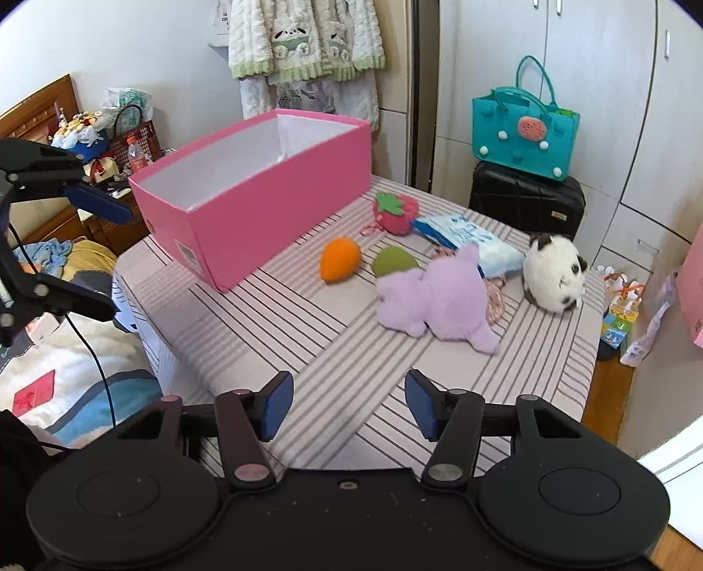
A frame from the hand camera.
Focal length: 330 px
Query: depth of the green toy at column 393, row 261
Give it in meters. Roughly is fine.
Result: 0.30 meters.
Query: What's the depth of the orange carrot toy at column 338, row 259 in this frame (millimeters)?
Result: It's about 316 millimeters away.
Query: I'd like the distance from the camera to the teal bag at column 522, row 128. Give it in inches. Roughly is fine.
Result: Its depth is about 26 inches.
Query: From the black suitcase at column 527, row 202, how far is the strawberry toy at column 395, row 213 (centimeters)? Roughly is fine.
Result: Roughly 62 centimeters in a straight line.
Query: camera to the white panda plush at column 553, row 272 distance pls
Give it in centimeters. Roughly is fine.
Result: Approximately 26 centimeters.
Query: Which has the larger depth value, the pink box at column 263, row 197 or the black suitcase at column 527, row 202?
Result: The black suitcase is more distant.
